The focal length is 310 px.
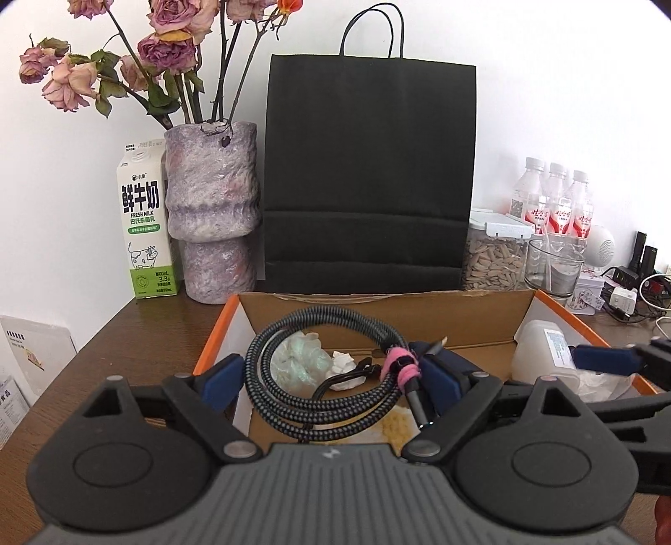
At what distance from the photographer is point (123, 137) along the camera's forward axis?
0.413 meters

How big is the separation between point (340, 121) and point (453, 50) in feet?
0.854

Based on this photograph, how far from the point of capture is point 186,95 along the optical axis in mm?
299

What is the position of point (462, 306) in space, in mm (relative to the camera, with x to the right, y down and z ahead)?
(133, 26, 302)

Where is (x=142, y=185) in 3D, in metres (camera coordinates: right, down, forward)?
(-0.261, -0.131, 0.360)

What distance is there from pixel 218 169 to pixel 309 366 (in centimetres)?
24.9

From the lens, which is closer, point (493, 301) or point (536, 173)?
point (493, 301)

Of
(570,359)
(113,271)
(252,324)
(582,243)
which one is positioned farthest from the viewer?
(113,271)

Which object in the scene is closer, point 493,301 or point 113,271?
point 493,301

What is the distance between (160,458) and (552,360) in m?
0.255

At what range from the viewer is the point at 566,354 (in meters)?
0.201

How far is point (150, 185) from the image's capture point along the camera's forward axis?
1.191 ft

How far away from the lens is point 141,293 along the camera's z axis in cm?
41.3

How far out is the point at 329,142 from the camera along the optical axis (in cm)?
33.8

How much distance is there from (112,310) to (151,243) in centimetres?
27.7

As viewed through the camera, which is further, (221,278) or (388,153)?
(221,278)

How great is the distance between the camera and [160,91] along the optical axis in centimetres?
29.1

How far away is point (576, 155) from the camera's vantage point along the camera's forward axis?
42.4cm

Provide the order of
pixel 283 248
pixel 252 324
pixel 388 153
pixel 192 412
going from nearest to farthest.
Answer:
pixel 192 412, pixel 252 324, pixel 388 153, pixel 283 248

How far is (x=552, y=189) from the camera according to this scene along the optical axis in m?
0.420

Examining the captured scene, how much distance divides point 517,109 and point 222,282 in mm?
542

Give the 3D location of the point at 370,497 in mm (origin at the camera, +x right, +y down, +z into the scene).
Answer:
(6, 38, 45)
